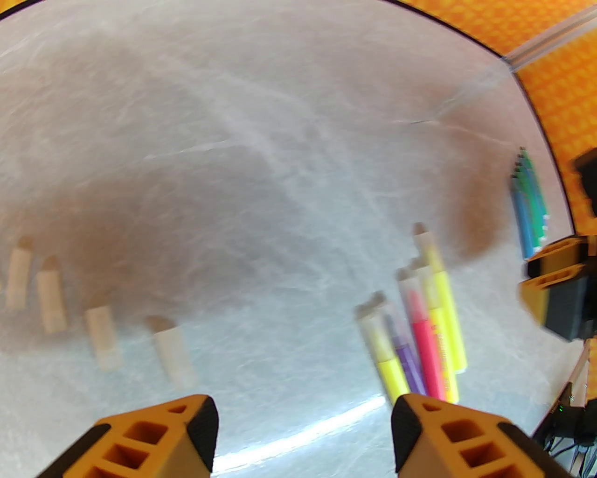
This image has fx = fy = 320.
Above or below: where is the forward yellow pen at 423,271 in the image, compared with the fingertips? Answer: Above
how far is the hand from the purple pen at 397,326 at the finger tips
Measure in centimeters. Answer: Approx. 15.3 cm
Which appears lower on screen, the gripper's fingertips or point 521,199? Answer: The gripper's fingertips
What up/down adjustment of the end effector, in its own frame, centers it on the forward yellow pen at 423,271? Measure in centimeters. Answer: Down by 4.4 cm
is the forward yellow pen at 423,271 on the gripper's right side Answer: Yes
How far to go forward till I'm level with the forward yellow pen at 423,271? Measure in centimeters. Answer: Approx. 14.4 cm
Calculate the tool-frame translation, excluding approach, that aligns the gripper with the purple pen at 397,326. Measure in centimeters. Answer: Right by 8.5 cm, down by 6.8 cm
